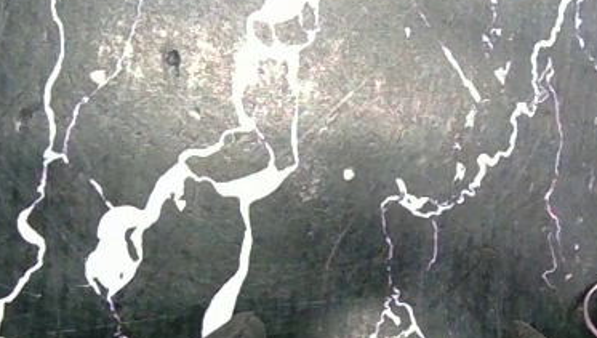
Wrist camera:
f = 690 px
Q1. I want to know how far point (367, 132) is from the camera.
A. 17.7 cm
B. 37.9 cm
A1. A. 17.7 cm

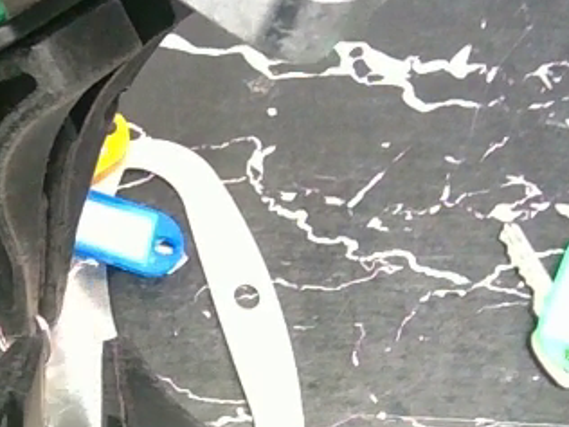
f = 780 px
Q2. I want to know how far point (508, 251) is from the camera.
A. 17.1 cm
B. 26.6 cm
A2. B. 26.6 cm

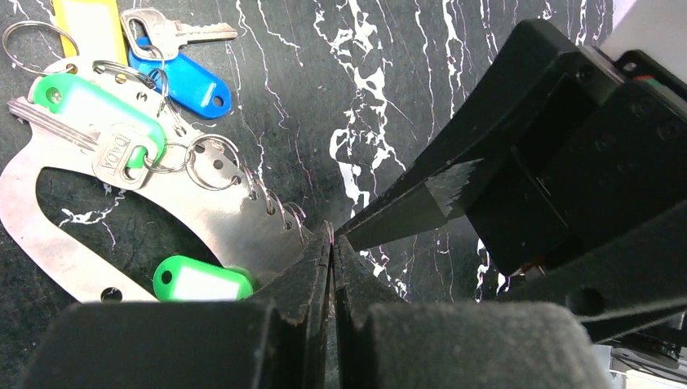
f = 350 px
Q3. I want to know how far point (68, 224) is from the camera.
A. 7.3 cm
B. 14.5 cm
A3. B. 14.5 cm

